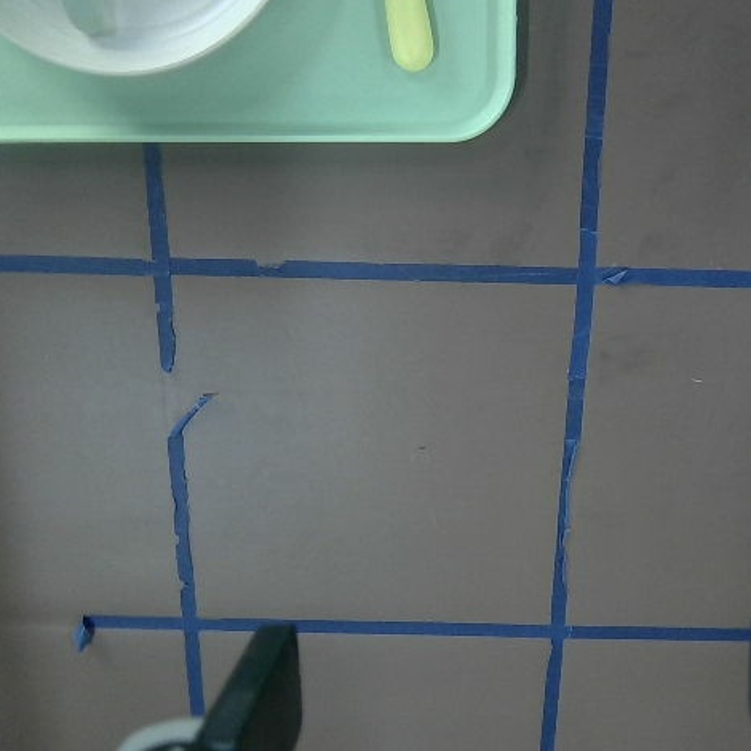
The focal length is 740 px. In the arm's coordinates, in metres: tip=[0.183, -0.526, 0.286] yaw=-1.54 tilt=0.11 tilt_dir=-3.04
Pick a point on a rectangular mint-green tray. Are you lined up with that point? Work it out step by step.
Rectangular mint-green tray: at (310, 72)
Where the gripper would land: (485, 365)
Gap right in the image ≈ -0.090 m
Gap up in the image ≈ 0.163 m
Image right, in the arm's axes = (cos(yaw), sin(yaw)) = (cos(-1.54), sin(-1.54)) = (0.031, -1.000)
Image up, in the arm's axes = (-sin(yaw), cos(yaw)) = (1.000, 0.031)
Move = gap right × image right + gap up × image up = -0.090 × (0.031, -1.000) + 0.163 × (1.000, 0.031) = (0.160, 0.095) m
Target = tip + move = (0.183, -0.526) + (0.160, 0.095) = (0.343, -0.431) m
Length of the move = √(0.160² + 0.095²) = 0.186 m
Lined up (within 0.02 m)? 0.186 ≥ 0.02, so no
